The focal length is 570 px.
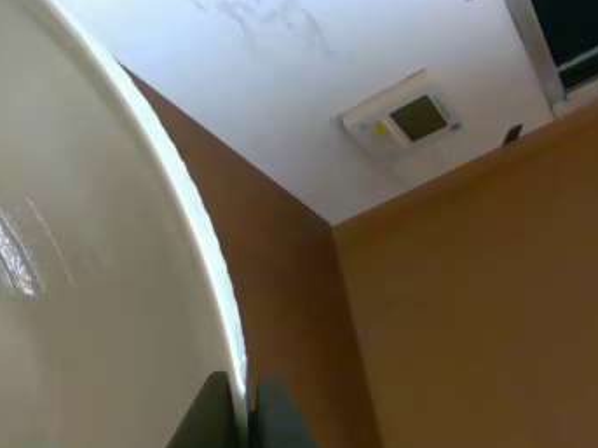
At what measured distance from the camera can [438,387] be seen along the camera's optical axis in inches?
30.34

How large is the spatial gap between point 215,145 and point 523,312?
0.447m

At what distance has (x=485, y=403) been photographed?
29.07 inches

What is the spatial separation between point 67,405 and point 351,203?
2.609 feet

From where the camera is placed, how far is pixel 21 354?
0.408ft

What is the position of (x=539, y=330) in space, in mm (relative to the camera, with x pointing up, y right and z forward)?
(-131, 295, 740)

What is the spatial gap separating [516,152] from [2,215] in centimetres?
81.9

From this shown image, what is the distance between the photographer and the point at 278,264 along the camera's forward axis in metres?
0.726

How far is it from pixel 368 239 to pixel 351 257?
0.039 metres

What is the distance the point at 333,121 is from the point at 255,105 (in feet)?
0.363

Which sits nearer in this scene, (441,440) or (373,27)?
(373,27)

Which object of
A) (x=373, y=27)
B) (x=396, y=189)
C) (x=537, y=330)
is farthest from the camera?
(x=396, y=189)

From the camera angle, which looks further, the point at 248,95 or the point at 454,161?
the point at 454,161

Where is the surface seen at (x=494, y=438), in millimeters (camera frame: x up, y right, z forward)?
(-257, 232, 719)

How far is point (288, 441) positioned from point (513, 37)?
701 millimetres

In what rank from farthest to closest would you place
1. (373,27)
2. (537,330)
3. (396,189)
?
(396,189) > (537,330) > (373,27)

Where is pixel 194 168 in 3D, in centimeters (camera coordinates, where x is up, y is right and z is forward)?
(6.5, -12.2, 64.6)

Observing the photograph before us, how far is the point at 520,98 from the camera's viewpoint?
770 millimetres

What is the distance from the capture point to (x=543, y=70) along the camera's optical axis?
74.0 cm

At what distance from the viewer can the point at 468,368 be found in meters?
0.763

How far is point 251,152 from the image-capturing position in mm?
762

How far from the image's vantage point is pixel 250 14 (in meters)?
0.581

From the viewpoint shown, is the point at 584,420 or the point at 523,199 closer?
the point at 584,420
